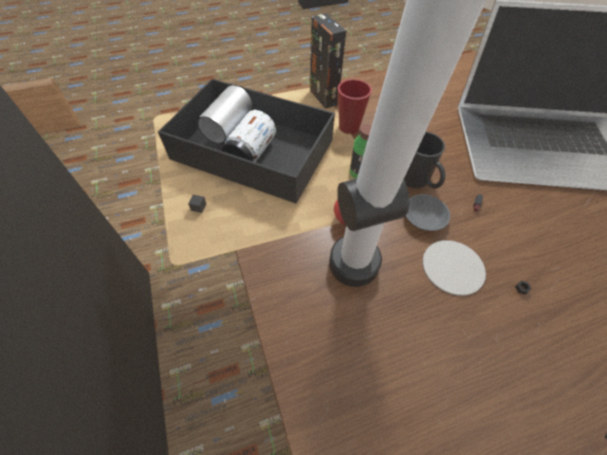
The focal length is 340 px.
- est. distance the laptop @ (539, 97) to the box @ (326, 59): 50.6 cm
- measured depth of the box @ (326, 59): 74.2 cm
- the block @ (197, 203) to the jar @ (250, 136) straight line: 16.7 cm
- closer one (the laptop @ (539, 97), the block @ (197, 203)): The block
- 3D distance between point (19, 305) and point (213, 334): 72.2 cm
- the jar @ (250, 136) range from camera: 67.4 cm
